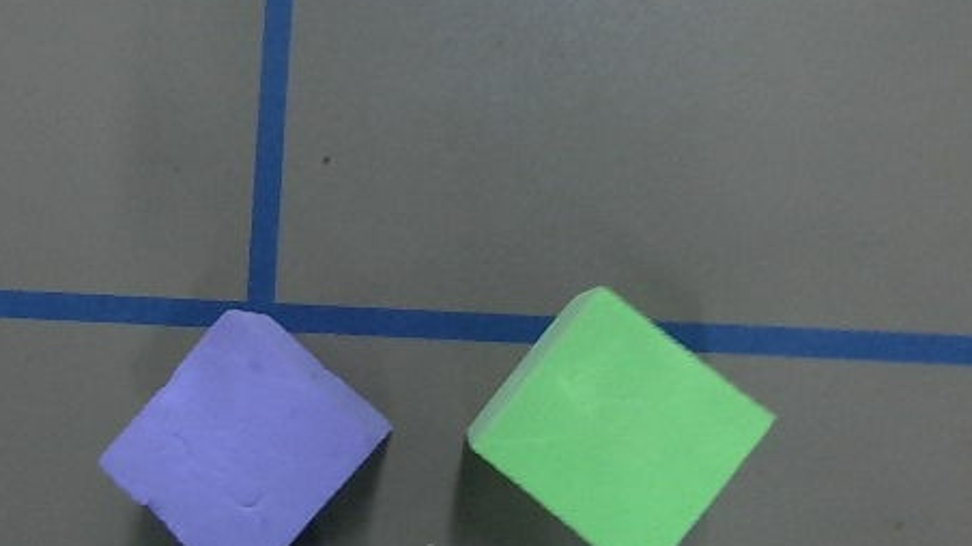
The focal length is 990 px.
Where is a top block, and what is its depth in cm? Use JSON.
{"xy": [246, 443], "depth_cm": 28.8}
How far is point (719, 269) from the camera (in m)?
0.337
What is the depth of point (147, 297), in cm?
35.4
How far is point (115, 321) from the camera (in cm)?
35.5
